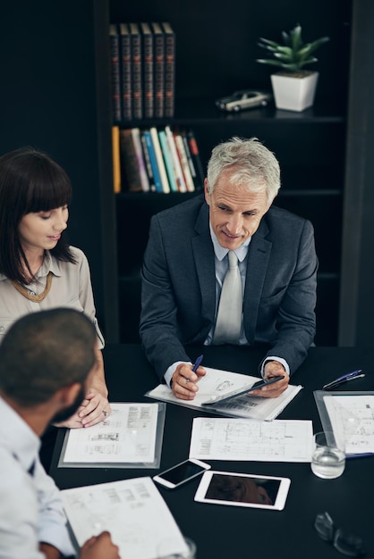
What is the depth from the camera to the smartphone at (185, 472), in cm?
306.7
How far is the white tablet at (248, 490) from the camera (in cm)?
301.2
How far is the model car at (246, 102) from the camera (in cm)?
481.3
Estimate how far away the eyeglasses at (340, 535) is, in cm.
283.0
